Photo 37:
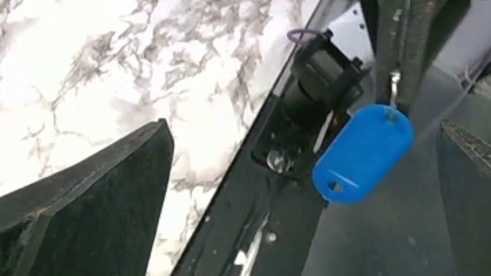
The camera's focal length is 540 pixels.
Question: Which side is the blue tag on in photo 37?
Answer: right

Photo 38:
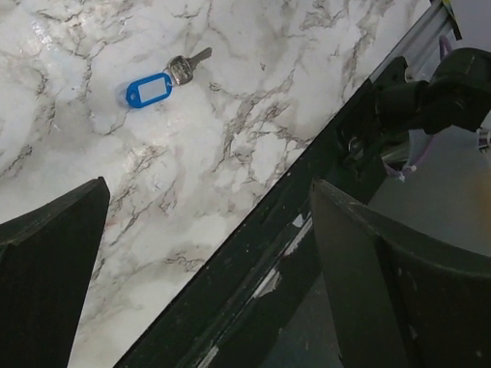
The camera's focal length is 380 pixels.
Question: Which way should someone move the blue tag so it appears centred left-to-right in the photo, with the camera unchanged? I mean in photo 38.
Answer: right

